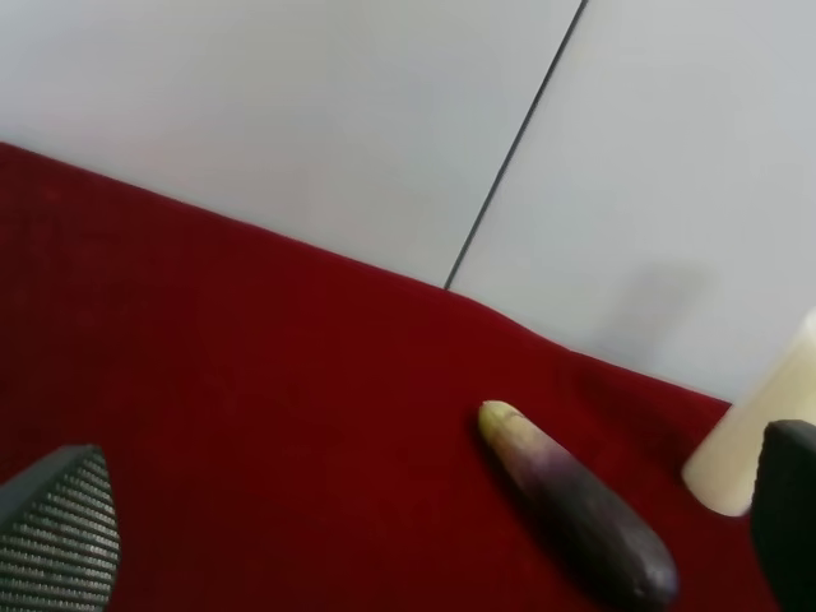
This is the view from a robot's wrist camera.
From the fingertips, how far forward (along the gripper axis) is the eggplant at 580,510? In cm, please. 25.7 centimeters
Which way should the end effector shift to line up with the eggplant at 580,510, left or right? right
